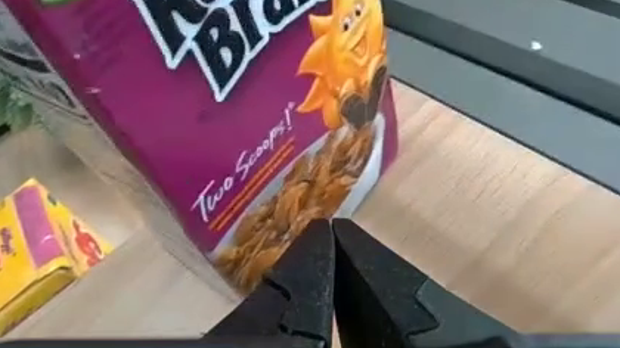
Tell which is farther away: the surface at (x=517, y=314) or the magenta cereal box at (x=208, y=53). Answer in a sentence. Between the surface at (x=517, y=314) and the magenta cereal box at (x=208, y=53), the one lying at greater depth is the surface at (x=517, y=314).
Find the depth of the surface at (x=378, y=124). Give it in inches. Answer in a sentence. The camera sees the surface at (x=378, y=124) at a depth of 5.3 inches.
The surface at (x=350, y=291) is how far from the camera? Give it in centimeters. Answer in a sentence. From the viewpoint of this photo, the surface at (x=350, y=291) is 8.3 centimeters away.
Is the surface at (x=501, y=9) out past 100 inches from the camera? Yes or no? No
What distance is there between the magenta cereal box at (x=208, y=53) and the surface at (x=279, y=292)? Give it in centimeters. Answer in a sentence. As the crow flies, the magenta cereal box at (x=208, y=53) to the surface at (x=279, y=292) is 4.3 centimeters.
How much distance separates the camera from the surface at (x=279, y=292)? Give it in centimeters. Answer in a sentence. From the viewpoint of this photo, the surface at (x=279, y=292) is 7.0 centimeters away.
